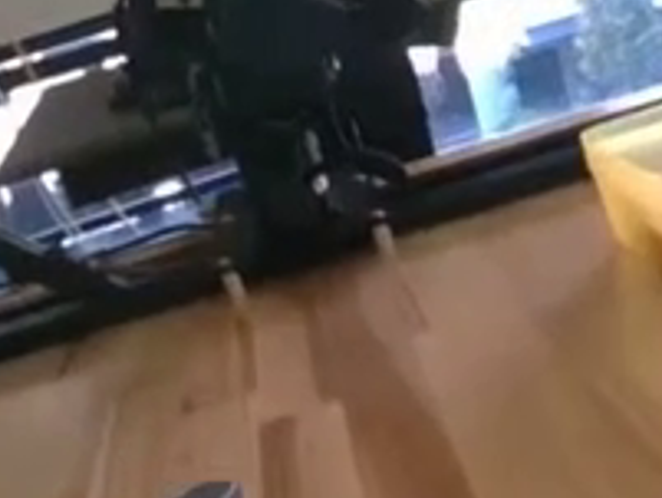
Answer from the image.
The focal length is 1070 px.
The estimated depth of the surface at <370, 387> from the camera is 550 mm.
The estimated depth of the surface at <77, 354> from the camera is 733 mm.
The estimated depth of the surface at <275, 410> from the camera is 558 mm.
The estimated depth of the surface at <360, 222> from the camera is 751 mm.
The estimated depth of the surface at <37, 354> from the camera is 756 mm.
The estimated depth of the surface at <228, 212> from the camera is 754 mm.
